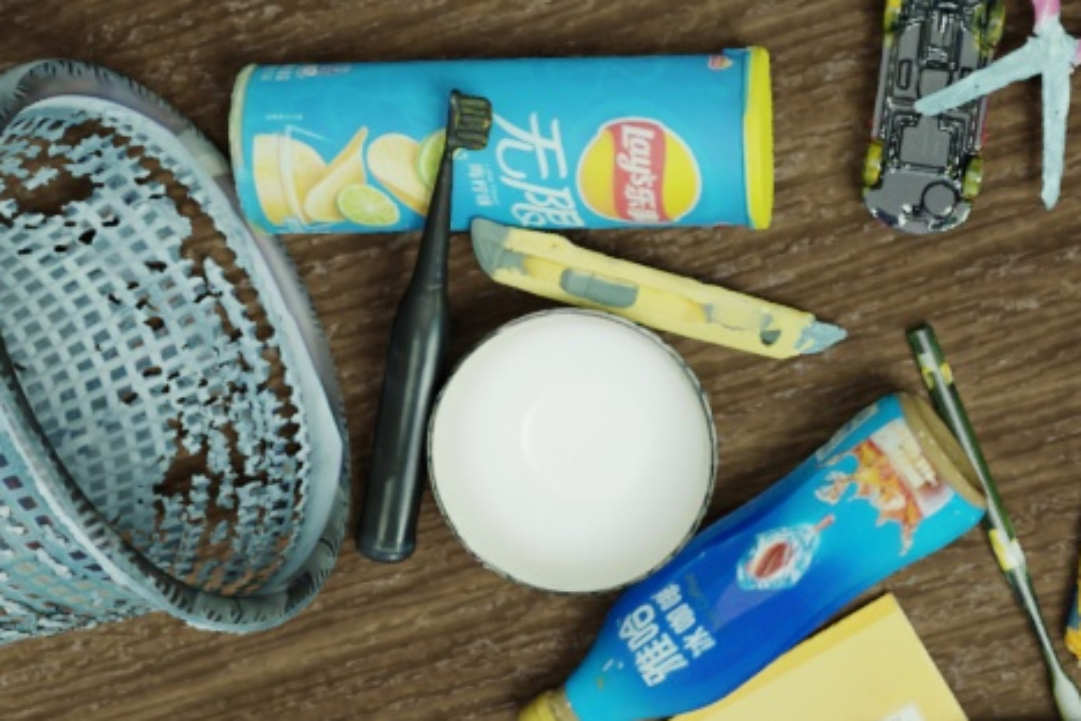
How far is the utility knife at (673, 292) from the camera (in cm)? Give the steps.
Edges: (470, 238), (833, 346)
Physical size across the line of sight ≈ 15.5 cm
Size in pixels = √((833 − 470)² + (346 − 238)²) = 379 px
Focal length ≈ 2120 px
Depth = focal length × physical size / size in pixels = 2120 × 15.5 / 379 = 86.7 cm
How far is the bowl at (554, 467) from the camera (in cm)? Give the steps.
Edges: (428, 449), (715, 449)
Physical size across the line of sight ≈ 11.9 cm
Size in pixels = 715 − 428 = 287 px
Depth = focal length × physical size / size in pixels = 2120 × 11.9 / 287 = 87.9 cm
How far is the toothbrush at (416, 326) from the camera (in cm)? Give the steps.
Edges: (464, 93), (380, 563)
Physical size across the line of sight ≈ 19.3 cm
Size in pixels = √((464 − 380)² + (563 − 93)²) = 477 px
Depth = focal length × physical size / size in pixels = 2120 × 19.3 / 477 = 85.8 cm
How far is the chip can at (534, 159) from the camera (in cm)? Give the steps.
Edges: (227, 142), (774, 135)
Physical size across the line of sight ≈ 22.0 cm
Size in pixels = √((774 − 227)² + (142 − 135)²) = 547 px
Depth = focal length × physical size / size in pixels = 2120 × 22.0 / 547 = 85.3 cm
